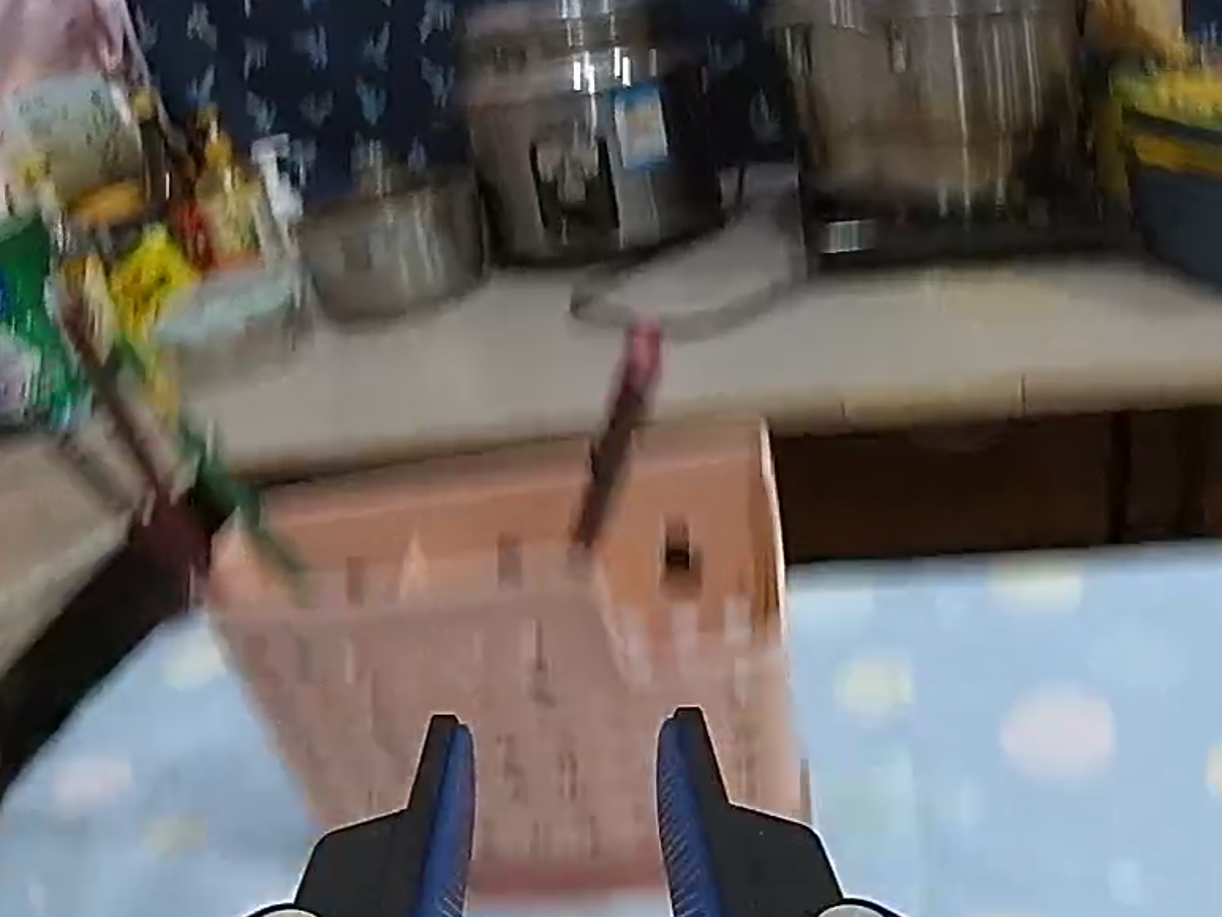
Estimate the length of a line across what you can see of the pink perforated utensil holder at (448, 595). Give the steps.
True span ≈ 15.7 cm
Opposite edges: (478, 457), (541, 892)
Apparent span = √((541 - 478)² + (892 - 457)²) = 440 px
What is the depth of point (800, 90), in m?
0.749
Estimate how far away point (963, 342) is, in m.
0.617
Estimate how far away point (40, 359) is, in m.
0.807
